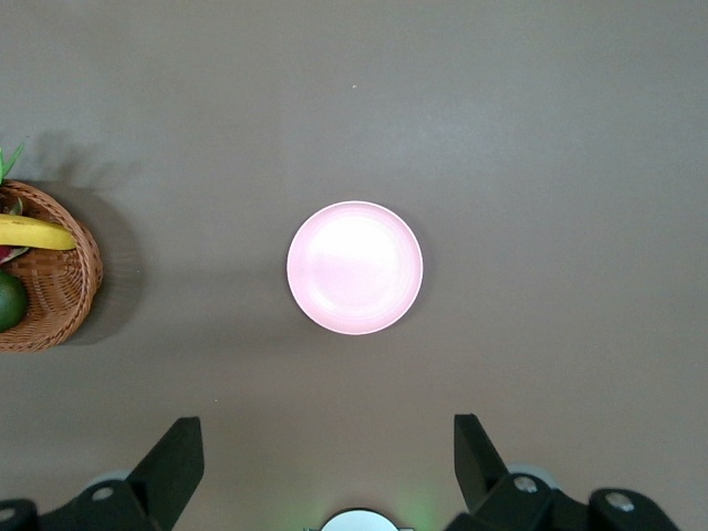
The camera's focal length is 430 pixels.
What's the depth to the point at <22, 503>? About 0.100 meters.
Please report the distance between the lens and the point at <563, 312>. I'd estimate 0.649 meters.
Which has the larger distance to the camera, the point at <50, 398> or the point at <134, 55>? The point at <50, 398> is further.
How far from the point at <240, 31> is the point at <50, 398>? Approximately 0.640 meters.
